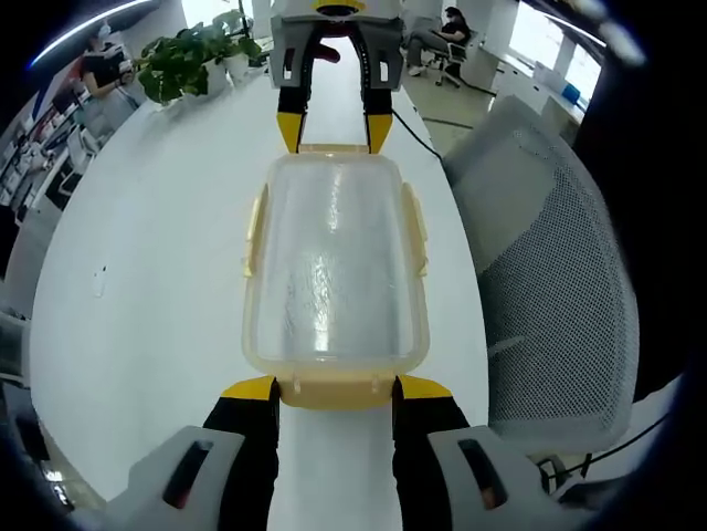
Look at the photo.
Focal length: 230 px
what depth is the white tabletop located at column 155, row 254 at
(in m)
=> Estimated at 0.261 metres.
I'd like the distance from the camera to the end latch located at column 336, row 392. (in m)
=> 0.104 metres from the camera.
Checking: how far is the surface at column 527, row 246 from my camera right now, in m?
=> 0.223 metres from the camera.
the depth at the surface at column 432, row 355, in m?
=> I'd estimate 0.218 metres.
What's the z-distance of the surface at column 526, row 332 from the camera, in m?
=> The depth is 0.205 metres.
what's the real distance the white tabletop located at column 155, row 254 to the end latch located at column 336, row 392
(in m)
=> That's roughly 0.329 metres.
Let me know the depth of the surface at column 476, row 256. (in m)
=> That's 0.303 metres.
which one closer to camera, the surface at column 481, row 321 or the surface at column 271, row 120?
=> The surface at column 481, row 321 sits closer.
